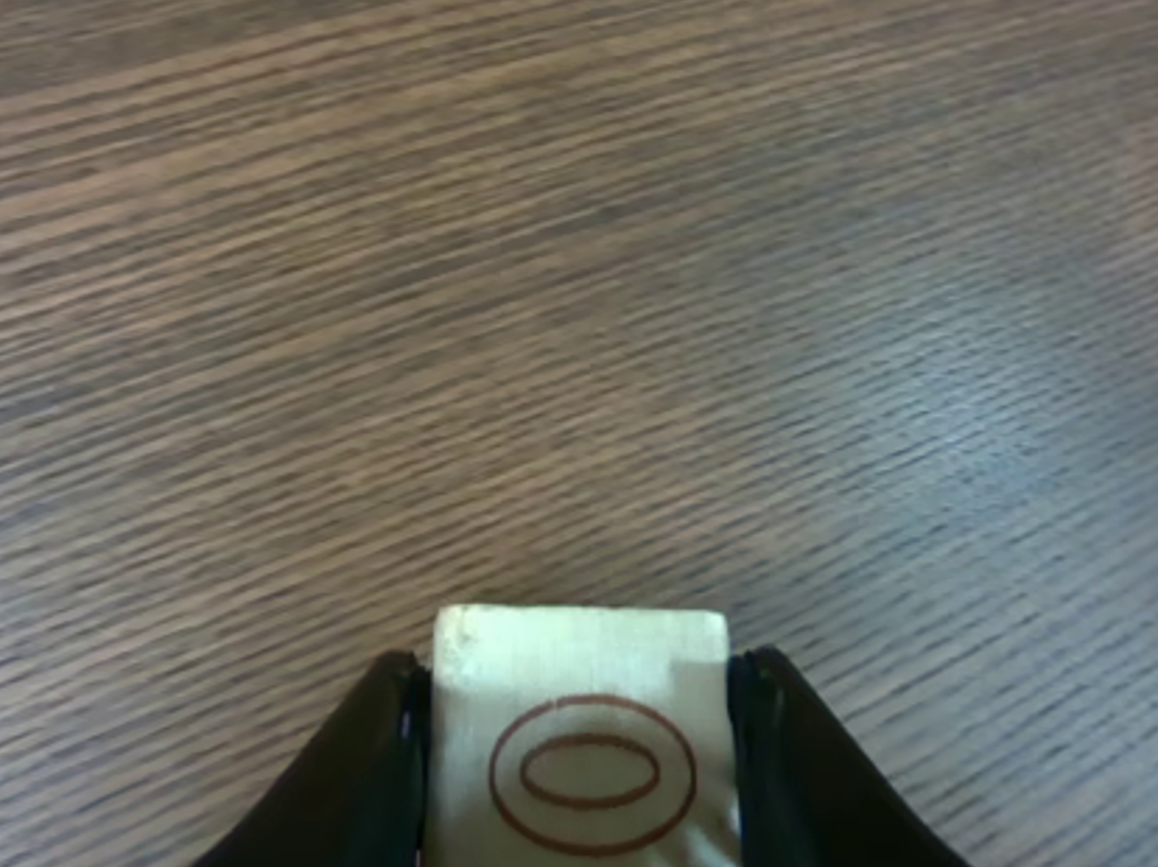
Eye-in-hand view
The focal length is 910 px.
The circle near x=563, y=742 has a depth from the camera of 8.7 cm.
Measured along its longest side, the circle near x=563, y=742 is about 1.4 cm.
